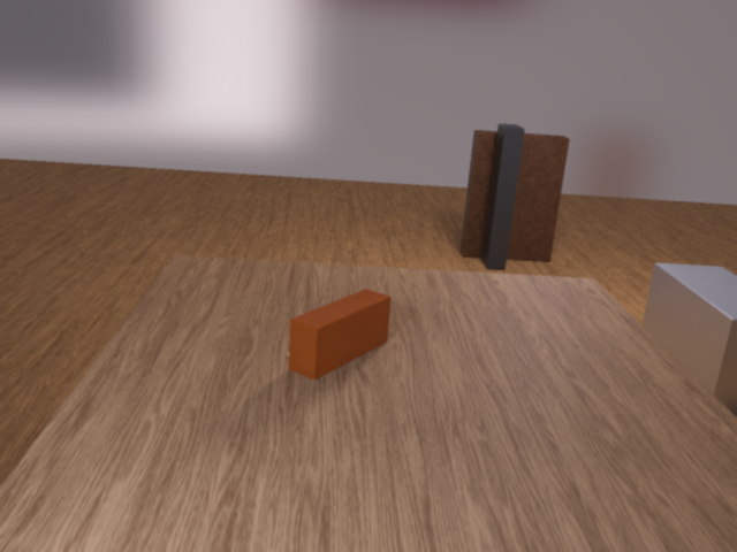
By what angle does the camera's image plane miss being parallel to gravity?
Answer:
19°
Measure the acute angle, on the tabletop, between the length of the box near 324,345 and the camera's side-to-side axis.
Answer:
55°
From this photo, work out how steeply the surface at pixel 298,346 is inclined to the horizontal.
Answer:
90°
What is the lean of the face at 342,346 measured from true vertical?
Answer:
0°
